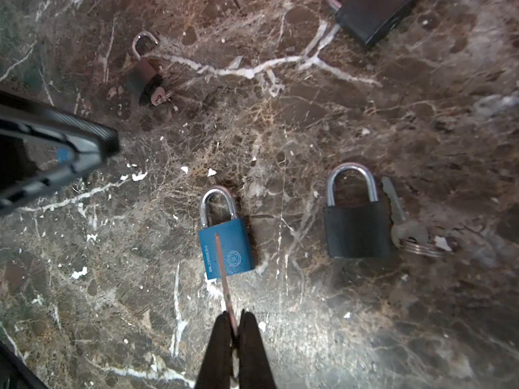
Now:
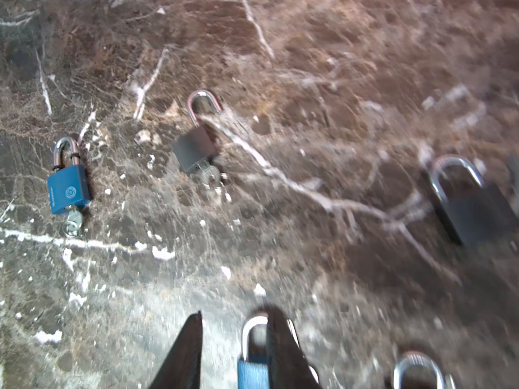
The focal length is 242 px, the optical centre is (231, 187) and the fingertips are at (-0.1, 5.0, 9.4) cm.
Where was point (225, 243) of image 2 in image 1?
[180, 147]
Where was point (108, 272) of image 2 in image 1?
[107, 208]
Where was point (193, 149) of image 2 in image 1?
[138, 78]
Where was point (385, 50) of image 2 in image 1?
out of view
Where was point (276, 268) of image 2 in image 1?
[220, 149]
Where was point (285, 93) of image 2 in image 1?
[202, 0]
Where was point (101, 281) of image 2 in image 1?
[104, 217]
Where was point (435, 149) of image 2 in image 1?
out of view
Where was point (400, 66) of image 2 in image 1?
out of view
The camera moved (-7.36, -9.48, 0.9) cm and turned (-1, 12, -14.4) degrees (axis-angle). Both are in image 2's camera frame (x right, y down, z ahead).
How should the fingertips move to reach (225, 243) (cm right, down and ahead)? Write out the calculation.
Same point in image 1: (180, 147)
Lens distortion: small
Without the rotation = (180, 147) rotated by (1, -12, 14.4) degrees = (137, 121)
Parallax in y = 121 - 243 = -122 px
Pixels from centre = 121 - 187 = -66 px
Depth = (focal length * move down - pixels from centre * move ahead) / parallax = (242 * (-9.48) - (-66) * 0.9) / (-122) = (-2294.16 - (-59.4)) / (-122) = -2234.76 / (-122) = 18.3 cm
Right of the camera: about -0.5 cm
Down from the camera: about 3.9 cm
Offset = (right, down, depth) - fingertips = (-0.5, 3.9, 18.3) - (-0.1, 5.0, 9.4) = (-0.4, -1.1, 8.9) cm
Between the fingers? no
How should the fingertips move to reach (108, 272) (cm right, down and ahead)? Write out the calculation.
Same point in image 1: (107, 208)
Lens distortion: small
Without the rotation = (107, 208) rotated by (1, -12, 14.4) degrees = (34, 163)
Parallax in y = 163 - 272 = -109 px
Pixels from centre = 163 - 187 = -24 px
Depth = (focal length * move down - pixels from centre * move ahead) / parallax = (242 * (-9.48) - (-24) * 0.9) / (-109) = (-2294.16 - (-21.6)) / (-109) = -2272.56 / (-109) = 20.8 cm
Right of the camera: about -10.6 cm
Down from the camera: about 6.8 cm
Offset = (right, down, depth) - fingertips = (-10.6, 6.8, 20.8) - (-0.1, 5.0, 9.4) = (-10.5, 1.8, 11.4) cm
Between the fingers? no
